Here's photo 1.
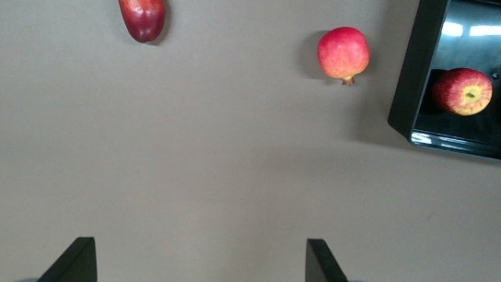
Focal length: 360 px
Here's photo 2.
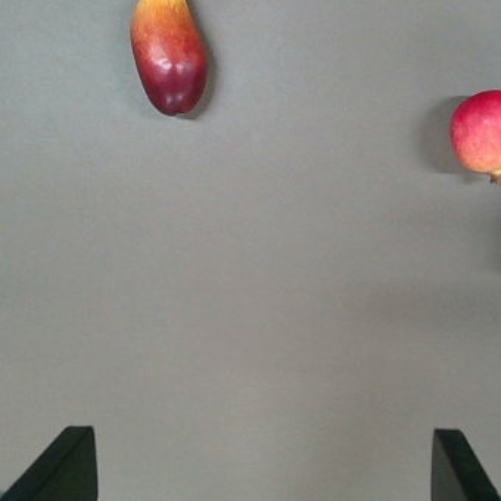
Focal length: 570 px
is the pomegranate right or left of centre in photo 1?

right

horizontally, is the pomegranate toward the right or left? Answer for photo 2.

right

